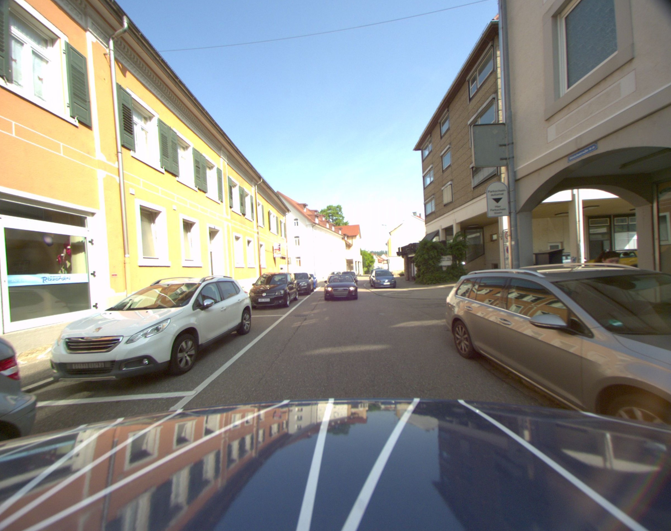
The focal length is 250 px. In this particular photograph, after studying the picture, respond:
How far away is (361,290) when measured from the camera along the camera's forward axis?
69.1 feet

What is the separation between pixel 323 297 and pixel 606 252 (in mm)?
22961

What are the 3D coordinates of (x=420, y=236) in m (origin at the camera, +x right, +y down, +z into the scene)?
(16.92, -5.70, 51.09)

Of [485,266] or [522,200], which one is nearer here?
[522,200]

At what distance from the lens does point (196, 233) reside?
34.6ft

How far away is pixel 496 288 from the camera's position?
3.57 metres

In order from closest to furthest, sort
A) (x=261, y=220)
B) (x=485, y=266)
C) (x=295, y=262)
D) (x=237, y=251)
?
1. (x=237, y=251)
2. (x=261, y=220)
3. (x=485, y=266)
4. (x=295, y=262)

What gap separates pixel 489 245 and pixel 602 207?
754 cm

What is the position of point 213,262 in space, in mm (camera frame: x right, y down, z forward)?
(-6211, -159, 12644)

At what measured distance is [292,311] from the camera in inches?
431

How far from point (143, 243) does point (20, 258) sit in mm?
2531

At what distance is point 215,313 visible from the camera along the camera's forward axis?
202 inches

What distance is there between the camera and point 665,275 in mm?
5899

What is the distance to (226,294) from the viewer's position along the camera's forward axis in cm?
599

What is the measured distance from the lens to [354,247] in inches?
2419

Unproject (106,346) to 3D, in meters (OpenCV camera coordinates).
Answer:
(-3.05, 1.08, 3.27)

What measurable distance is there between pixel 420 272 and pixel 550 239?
10137mm

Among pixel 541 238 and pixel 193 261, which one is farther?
pixel 541 238

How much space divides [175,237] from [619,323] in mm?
11238

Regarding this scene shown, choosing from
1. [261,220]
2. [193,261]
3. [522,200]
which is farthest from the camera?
[261,220]

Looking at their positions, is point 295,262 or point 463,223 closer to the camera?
point 463,223

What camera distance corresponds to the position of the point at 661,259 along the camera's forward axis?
19.2ft

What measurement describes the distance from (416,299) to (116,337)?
477 inches
